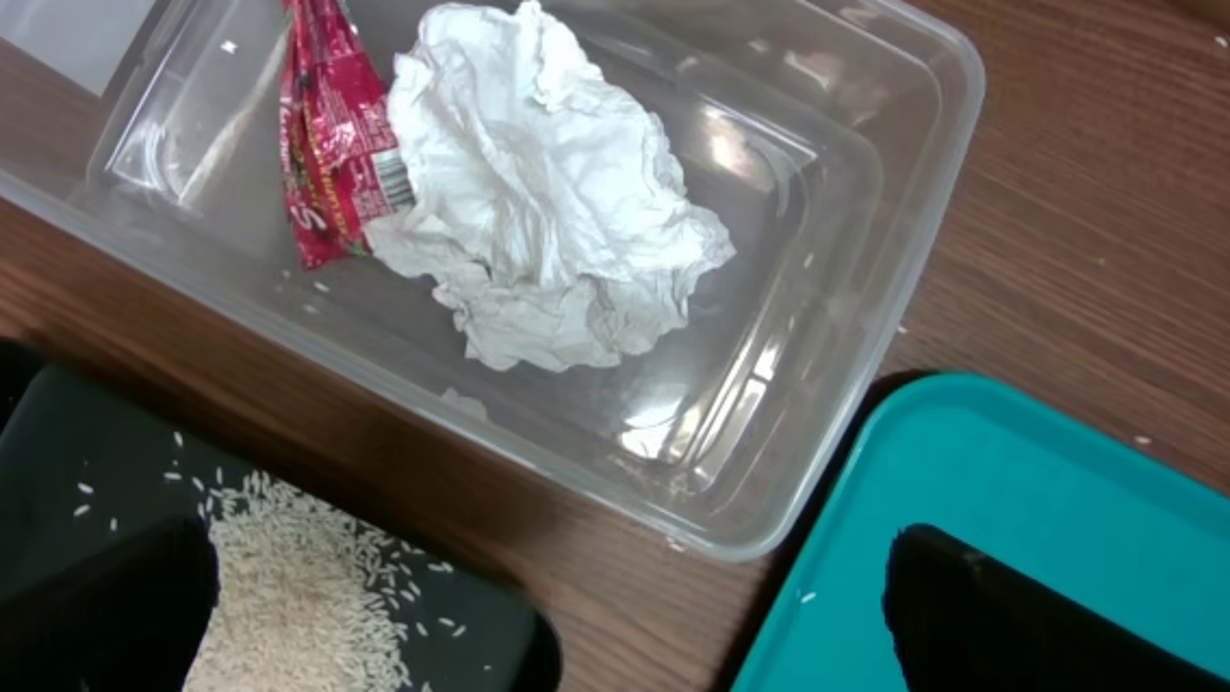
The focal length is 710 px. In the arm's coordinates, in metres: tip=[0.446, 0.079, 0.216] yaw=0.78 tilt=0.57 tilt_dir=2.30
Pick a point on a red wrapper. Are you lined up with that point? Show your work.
Red wrapper: at (341, 159)
Where the gripper would land: (532, 438)
Offset right in the image ≈ -0.082 m
Offset up in the image ≈ 0.116 m
Image right, in the arm's axes = (cos(yaw), sin(yaw)) = (cos(0.78), sin(0.78)) = (0.711, 0.703)
Image up, in the arm's axes = (-sin(yaw), cos(yaw)) = (-0.703, 0.711)
Move = offset right × image right + offset up × image up = -0.082 × (0.711, 0.703) + 0.116 × (-0.703, 0.711) = (-0.140, 0.025) m
Target = tip + move = (0.446, 0.079) + (-0.140, 0.025) = (0.306, 0.104) m
Length of the move = √((-0.140)² + 0.025²) = 0.142 m
Lined up (within 0.02 m)? 0.142 ≥ 0.02, so no
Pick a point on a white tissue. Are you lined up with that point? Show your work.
White tissue: at (554, 228)
Where the gripper would land: (532, 438)
Offset right in the image ≈ 0.007 m
Offset up in the image ≈ 0.086 m
Image right, in the arm's axes = (cos(yaw), sin(yaw)) = (cos(0.78), sin(0.78)) = (0.711, 0.703)
Image up, in the arm's axes = (-sin(yaw), cos(yaw)) = (-0.703, 0.711)
Move = offset right × image right + offset up × image up = 0.007 × (0.711, 0.703) + 0.086 × (-0.703, 0.711) = (-0.055, 0.066) m
Target = tip + move = (0.446, 0.079) + (-0.055, 0.066) = (0.391, 0.145) m
Length of the move = √((-0.055)² + 0.066²) = 0.086 m
Lined up (within 0.02 m)? 0.086 ≥ 0.02, so no
